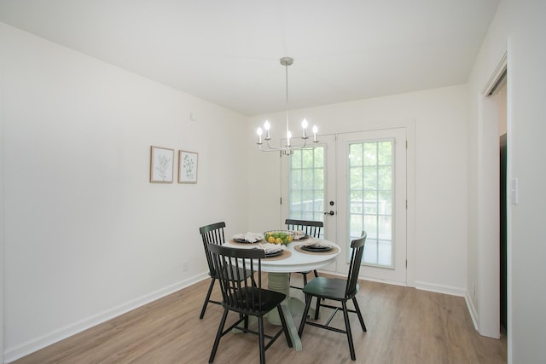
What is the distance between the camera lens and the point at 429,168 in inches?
139

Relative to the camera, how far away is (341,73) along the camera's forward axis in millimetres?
3035

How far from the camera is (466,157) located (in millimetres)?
3307

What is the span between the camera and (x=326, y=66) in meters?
2.87

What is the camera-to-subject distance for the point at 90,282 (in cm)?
261

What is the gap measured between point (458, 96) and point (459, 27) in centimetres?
146

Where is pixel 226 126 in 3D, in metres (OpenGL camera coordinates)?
(-0.74, 0.88, -4.40)

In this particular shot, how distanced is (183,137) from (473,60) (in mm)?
3318

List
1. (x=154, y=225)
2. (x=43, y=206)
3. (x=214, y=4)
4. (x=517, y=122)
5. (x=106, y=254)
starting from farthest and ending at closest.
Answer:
(x=154, y=225), (x=106, y=254), (x=43, y=206), (x=214, y=4), (x=517, y=122)

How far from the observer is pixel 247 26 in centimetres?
213

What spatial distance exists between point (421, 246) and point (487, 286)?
1.19 metres

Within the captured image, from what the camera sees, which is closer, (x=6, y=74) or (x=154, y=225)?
(x=6, y=74)

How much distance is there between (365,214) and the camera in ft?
12.7

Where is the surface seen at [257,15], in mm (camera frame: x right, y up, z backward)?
(-114, 1201, -1998)

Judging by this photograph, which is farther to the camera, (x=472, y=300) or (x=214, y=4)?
(x=472, y=300)

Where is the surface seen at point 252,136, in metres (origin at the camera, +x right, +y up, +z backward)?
(-0.35, 0.80, -4.88)

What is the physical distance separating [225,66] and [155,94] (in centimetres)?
99

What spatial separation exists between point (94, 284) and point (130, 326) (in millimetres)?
536

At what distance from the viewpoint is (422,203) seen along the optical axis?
3.56m

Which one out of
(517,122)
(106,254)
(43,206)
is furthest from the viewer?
(106,254)

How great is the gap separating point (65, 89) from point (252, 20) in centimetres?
176

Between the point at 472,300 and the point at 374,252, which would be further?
the point at 374,252

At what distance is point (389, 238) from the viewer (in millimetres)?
3736
